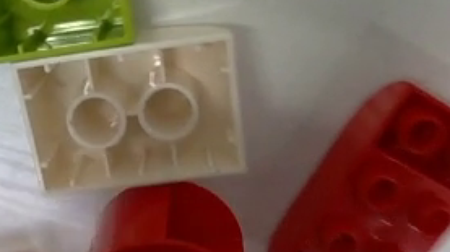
(1) Which of the two gets the smaller horizontal pixel coordinate, the red lego seen at (411, 160) or the beige lego seen at (143, 114)?
Solution: The beige lego
(2) With zero at the image's left edge, would a horizontal ruler reading at the beige lego seen at (143, 114) exceed one at the red lego seen at (411, 160)?
Solution: No
